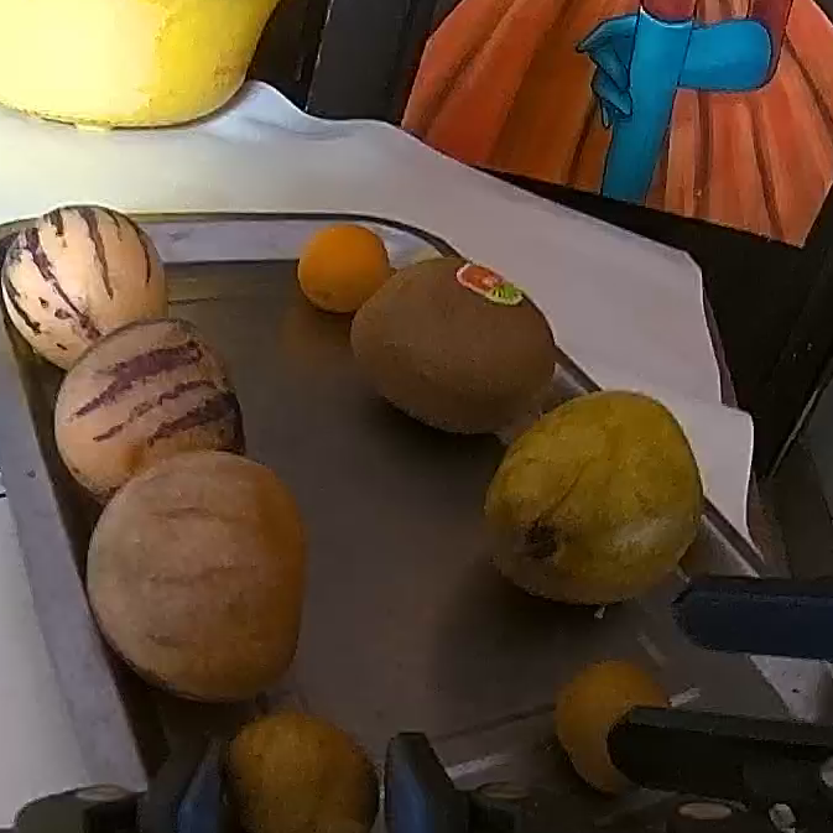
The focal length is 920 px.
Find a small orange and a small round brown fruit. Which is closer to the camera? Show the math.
Small orange: pixel (347, 263), depth ≈ 32.8 cm
Small round brown fruit: pixel (298, 776), depth ≈ 15.1 cm
Compare the depths: 15.1 < 32.8
Answer: small round brown fruit
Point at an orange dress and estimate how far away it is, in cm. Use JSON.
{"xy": [505, 78], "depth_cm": 80.3}
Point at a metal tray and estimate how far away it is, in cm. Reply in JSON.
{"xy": [416, 636], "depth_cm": 22.4}
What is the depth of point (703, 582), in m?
0.19
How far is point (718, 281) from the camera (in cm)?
103.0
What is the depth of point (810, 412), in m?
1.39
